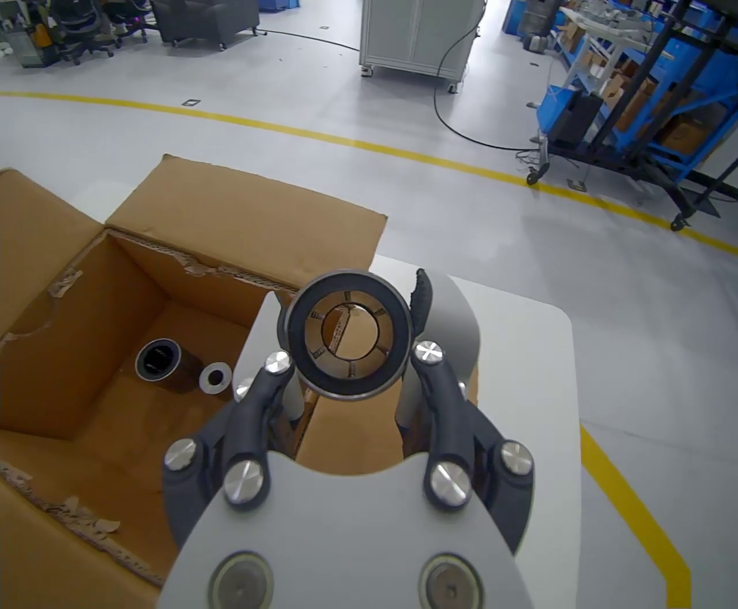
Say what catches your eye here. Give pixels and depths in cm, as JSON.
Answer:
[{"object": "metal sleeve", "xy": [349, 386], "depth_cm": 10.2}]

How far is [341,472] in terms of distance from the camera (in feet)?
0.623

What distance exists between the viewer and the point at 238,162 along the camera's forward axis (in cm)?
163.3

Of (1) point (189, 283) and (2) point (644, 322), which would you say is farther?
(2) point (644, 322)

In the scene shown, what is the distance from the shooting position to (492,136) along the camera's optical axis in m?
2.036

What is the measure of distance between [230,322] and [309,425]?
0.260 metres

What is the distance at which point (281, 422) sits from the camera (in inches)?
3.30

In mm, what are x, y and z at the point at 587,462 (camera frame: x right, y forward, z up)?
(774, 842, -567)

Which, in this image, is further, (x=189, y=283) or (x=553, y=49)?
(x=553, y=49)

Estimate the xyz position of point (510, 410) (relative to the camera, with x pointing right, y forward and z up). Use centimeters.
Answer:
(21.1, 36.5, -16.2)

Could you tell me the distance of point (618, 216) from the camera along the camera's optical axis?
158.4 centimetres

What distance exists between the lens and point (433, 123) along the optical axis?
208.5cm

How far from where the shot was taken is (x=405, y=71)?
266.9 cm

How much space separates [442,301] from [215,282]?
280 mm

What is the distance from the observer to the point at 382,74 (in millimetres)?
2590

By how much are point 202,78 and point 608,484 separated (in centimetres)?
360.1

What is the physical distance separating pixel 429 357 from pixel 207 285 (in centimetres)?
31.1

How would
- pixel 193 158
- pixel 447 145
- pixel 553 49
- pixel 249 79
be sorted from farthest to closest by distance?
pixel 553 49 → pixel 249 79 → pixel 447 145 → pixel 193 158
